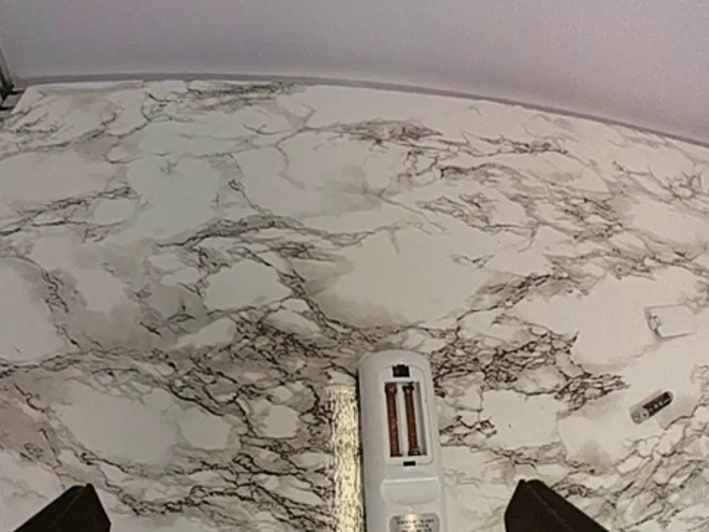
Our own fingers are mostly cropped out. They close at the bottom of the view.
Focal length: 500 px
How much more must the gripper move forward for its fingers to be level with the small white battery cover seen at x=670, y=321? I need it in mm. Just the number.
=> 226
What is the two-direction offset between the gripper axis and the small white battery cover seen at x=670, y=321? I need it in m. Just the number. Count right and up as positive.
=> [0.309, -0.096]
